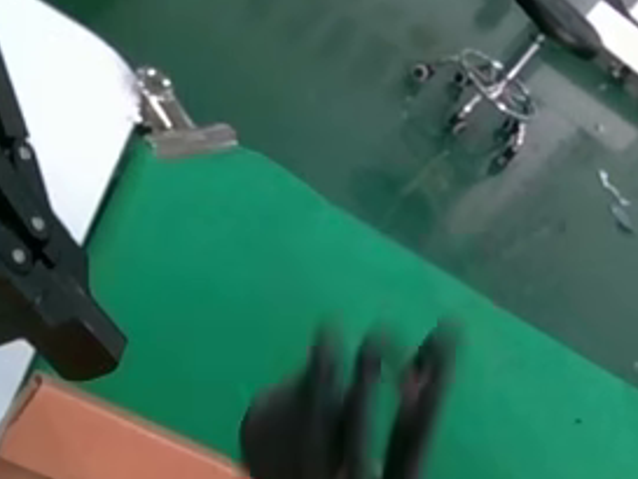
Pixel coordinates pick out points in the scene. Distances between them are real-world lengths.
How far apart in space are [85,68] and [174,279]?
173 mm

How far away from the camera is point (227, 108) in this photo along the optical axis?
2.492 m

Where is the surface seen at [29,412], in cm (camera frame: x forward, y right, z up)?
(33.6, -10.7, -6.4)

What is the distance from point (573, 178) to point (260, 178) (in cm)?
297.8

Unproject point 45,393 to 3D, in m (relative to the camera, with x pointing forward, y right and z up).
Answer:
(0.331, -0.099, -0.056)

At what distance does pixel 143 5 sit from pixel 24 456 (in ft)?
7.982

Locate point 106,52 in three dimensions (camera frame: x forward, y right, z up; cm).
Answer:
(62.6, -14.0, 12.1)

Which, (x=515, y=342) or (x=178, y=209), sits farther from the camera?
(x=515, y=342)

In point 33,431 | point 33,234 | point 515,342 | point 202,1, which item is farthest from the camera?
point 202,1

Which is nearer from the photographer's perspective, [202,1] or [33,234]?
[33,234]

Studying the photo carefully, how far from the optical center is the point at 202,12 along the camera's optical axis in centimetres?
280.0

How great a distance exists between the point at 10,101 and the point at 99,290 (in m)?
0.207

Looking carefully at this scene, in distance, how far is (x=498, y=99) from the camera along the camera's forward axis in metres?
3.381

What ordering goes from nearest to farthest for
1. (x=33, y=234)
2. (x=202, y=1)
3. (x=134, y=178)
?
(x=33, y=234) → (x=134, y=178) → (x=202, y=1)

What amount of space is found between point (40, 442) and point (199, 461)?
0.199 feet

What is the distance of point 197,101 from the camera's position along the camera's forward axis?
243.7 centimetres

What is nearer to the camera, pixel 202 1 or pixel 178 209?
pixel 178 209

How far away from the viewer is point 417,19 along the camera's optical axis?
3714 millimetres

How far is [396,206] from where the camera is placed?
2.579 meters

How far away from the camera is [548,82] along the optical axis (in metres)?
4.074

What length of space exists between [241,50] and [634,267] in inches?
59.48

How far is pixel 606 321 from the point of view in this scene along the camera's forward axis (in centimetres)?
273.0

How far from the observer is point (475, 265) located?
2.570 metres
